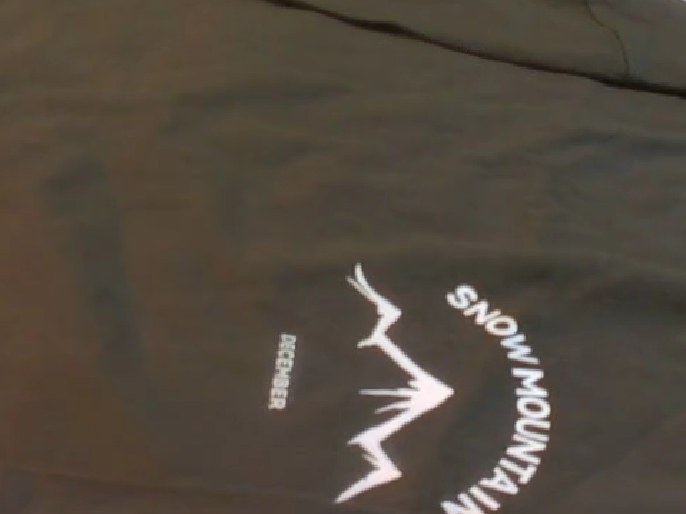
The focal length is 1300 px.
**Question:** Quick one: depth of the spot at (254, 424) in cm?
**Answer:** 33.7

**Question:** How much further from the lens than the spot at (466, 470) is the spot at (73, 212) in cm?
**Answer:** 6.9

**Question:** Estimate the camera's range to the spot at (411, 110). [cm]
**Answer:** 47.4

**Question:** Can you measure the spot at (73, 212) to the spot at (683, 287) in cm?
**Answer:** 18.9

**Question:** The spot at (411, 110) to the spot at (451, 501), how far in cm?
**Answer:** 19.0

**Question:** In terms of distance to the camera, which is greater: the spot at (103, 474) or the spot at (683, 287)?
**Answer:** spot at (683, 287)

